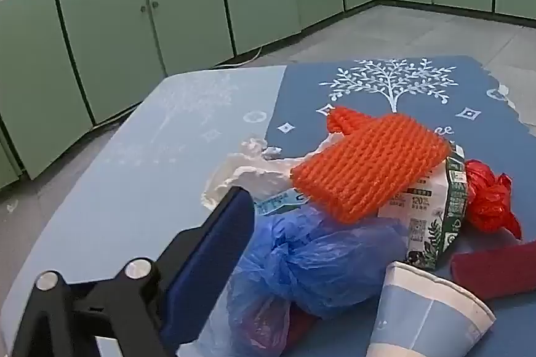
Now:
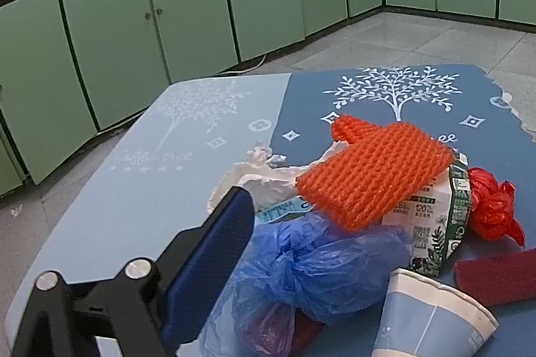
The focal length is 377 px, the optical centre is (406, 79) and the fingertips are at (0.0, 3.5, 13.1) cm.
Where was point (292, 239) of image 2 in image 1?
[286, 231]
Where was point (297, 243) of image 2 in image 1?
[292, 235]
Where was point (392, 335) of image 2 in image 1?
[388, 329]
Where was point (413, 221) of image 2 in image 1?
[409, 213]
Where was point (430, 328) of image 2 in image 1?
[427, 323]
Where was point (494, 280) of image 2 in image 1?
[491, 273]
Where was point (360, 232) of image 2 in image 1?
[356, 224]
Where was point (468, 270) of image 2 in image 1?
[464, 263]
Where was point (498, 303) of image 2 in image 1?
[495, 296]
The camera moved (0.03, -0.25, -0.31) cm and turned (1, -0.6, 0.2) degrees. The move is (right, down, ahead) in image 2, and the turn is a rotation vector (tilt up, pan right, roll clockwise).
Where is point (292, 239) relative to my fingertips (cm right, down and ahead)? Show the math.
In image 1: (286, 231)
Lens distortion: too large to triangulate
Depth by eye ≈ 22.1 cm
Right of the camera ≈ -7.4 cm
Down from the camera ≈ 10.4 cm
From the fingertips = (right, down, depth) - fingertips = (-7.4, 10.4, 22.1) - (0.0, 3.5, 13.1) = (-7.4, 6.9, 9.0) cm
Between the fingers? no
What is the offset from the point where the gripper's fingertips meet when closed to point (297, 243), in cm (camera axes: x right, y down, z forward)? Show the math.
In image 1: (292, 235)
Lens distortion: too large to triangulate
Depth by eye ≈ 22.0 cm
Right of the camera ≈ -7.0 cm
Down from the camera ≈ 10.6 cm
From the fingertips = (right, down, depth) - fingertips = (-7.0, 10.6, 22.0) - (0.0, 3.5, 13.1) = (-7.0, 7.1, 8.9) cm
Between the fingers? no
